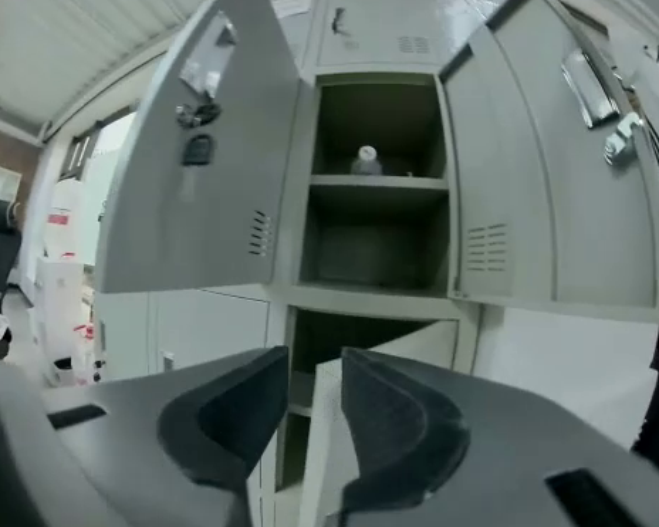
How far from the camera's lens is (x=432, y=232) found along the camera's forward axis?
1.734 ft

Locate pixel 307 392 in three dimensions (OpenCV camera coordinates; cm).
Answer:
(-4.3, 27.0, 41.6)

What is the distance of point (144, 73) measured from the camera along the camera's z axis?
1.140 m

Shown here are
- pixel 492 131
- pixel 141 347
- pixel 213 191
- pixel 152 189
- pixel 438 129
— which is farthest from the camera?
pixel 438 129

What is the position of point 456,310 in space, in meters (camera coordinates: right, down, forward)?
(0.187, 0.071, 0.295)

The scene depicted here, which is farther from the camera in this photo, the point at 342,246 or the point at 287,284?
the point at 342,246

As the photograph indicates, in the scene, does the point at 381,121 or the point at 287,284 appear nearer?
the point at 287,284

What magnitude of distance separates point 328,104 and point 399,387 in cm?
55.2

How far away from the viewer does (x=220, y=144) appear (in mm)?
186

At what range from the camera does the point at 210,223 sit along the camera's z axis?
19.5cm

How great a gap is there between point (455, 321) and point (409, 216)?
0.368 meters

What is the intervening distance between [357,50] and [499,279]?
0.510 m

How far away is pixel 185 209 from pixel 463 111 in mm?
424

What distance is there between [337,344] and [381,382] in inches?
25.66

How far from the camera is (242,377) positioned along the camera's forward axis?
0.070m

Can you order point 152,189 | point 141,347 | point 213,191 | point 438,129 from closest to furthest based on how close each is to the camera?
point 152,189
point 213,191
point 141,347
point 438,129

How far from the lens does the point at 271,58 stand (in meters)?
0.238

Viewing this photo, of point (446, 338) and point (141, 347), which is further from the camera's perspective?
point (141, 347)

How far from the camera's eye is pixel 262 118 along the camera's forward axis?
0.826 ft

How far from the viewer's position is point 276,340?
33.3cm

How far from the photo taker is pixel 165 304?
1.217 ft

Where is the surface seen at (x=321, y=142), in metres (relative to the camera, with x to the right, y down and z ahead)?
(-0.017, -0.310, 0.501)

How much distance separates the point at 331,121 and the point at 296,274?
0.429 meters
